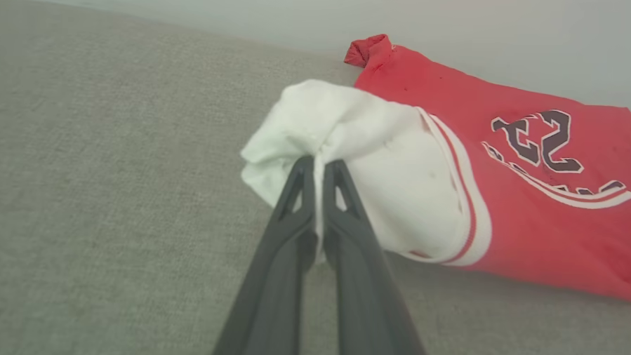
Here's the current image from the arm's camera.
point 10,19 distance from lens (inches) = 11
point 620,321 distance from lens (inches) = 8
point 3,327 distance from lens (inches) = 6
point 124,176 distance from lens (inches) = 8
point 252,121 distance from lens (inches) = 10
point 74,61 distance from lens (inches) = 10
